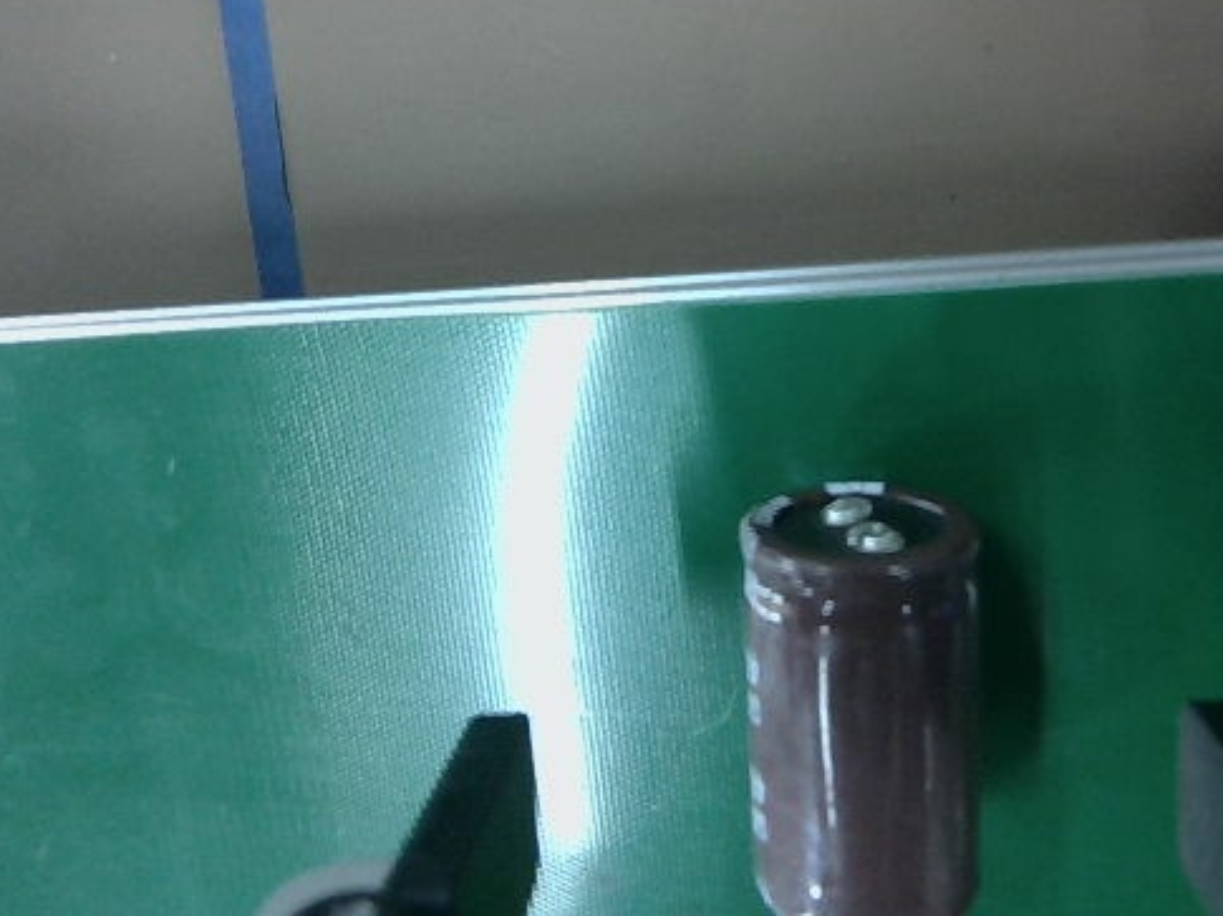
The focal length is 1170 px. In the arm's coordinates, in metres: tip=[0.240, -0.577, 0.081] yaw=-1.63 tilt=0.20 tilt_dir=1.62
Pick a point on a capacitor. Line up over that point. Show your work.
Capacitor: at (863, 715)
Where the gripper would land: (850, 741)
Gap right in the image ≈ 0.003 m
Gap up in the image ≈ 0.009 m
Image right, in the arm's axes = (cos(yaw), sin(yaw)) = (cos(-1.63), sin(-1.63)) = (-0.059, -0.998)
Image up, in the arm's axes = (-sin(yaw), cos(yaw)) = (0.998, -0.059)
Move = gap right * image right + gap up * image up = 0.003 * (-0.059, -0.998) + 0.009 * (0.998, -0.059) = (0.009, -0.004) m
Goal = tip + move = (0.240, -0.577) + (0.009, -0.004) = (0.249, -0.581) m
Length of the move = sqrt(0.009^2 + (-0.004)^2) = 0.010 m
Lined up before the move (within 0.02 m)? 0.010 < 0.02, so yes
